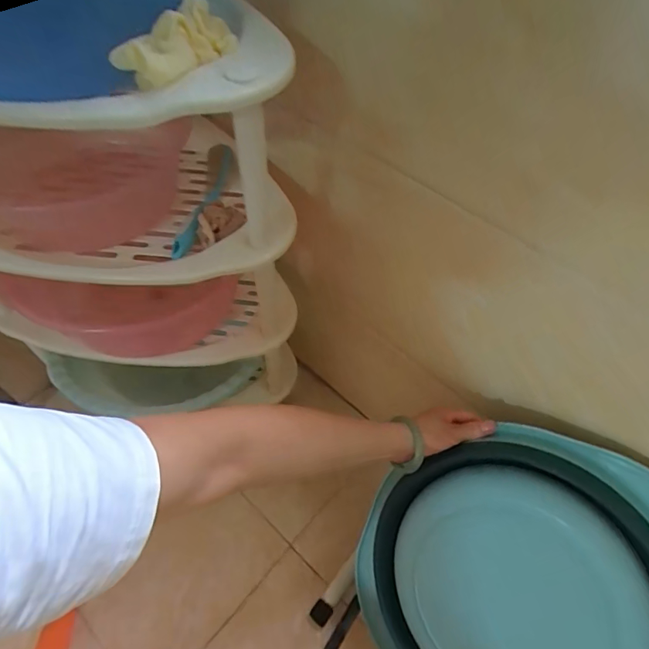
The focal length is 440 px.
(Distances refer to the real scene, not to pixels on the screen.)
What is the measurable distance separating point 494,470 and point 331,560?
0.42 meters

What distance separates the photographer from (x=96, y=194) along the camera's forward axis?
604mm

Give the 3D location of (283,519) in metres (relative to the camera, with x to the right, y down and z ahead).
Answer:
(-0.074, 0.349, 0.806)

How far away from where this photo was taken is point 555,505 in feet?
1.61

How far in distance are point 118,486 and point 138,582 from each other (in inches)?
24.63

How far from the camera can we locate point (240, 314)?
0.74 meters

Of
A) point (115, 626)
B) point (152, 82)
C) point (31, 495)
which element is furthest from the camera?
point (115, 626)

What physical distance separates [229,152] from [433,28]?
1.054ft

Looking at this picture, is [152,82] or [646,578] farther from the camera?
[646,578]

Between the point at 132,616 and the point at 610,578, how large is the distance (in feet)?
2.25

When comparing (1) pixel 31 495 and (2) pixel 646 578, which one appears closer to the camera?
(1) pixel 31 495

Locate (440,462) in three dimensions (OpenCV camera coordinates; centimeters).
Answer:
(14.4, 17.1, 55.4)

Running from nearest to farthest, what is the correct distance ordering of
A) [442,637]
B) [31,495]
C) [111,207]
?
[31,495], [442,637], [111,207]

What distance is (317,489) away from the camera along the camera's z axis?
842 mm

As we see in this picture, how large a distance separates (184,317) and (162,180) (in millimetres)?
198

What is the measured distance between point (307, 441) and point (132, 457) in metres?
0.20

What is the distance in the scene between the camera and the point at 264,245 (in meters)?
0.52

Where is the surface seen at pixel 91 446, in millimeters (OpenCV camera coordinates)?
(-125, 66, 243)

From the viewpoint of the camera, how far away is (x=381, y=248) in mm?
673

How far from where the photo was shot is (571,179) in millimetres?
510

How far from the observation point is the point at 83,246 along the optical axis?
0.55m

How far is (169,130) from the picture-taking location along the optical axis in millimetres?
597

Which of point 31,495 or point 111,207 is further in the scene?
point 111,207
